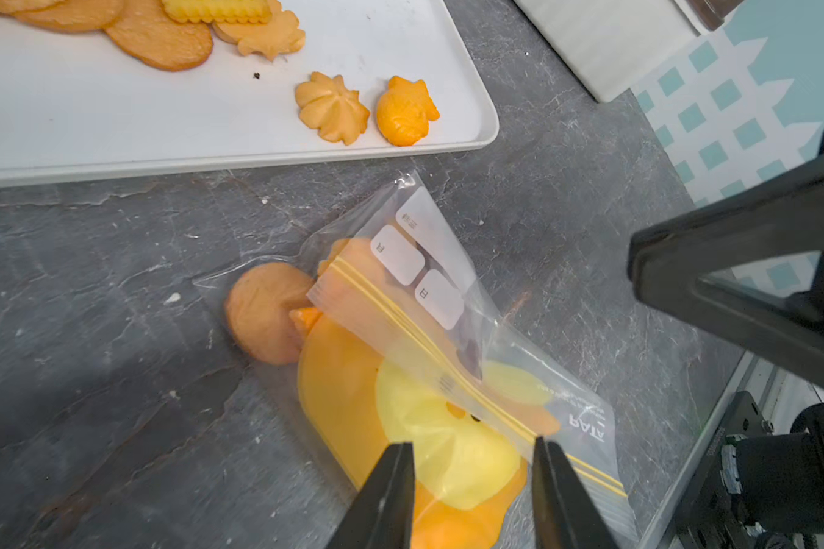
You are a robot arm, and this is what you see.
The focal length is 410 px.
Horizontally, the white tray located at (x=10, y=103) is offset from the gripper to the left.
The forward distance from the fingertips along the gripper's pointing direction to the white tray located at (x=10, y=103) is 4 inches.
